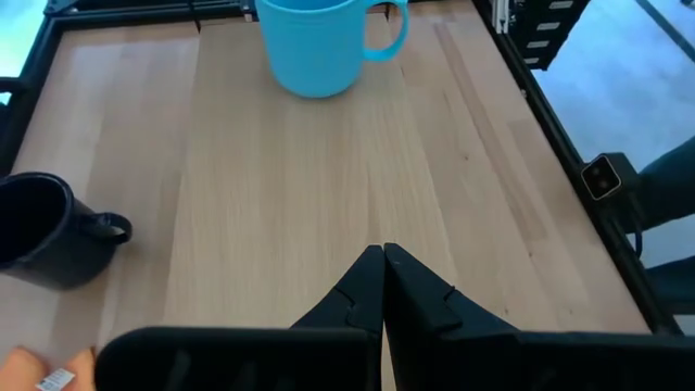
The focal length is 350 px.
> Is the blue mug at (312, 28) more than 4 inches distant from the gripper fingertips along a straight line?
Yes
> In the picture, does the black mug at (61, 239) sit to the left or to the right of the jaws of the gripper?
Left
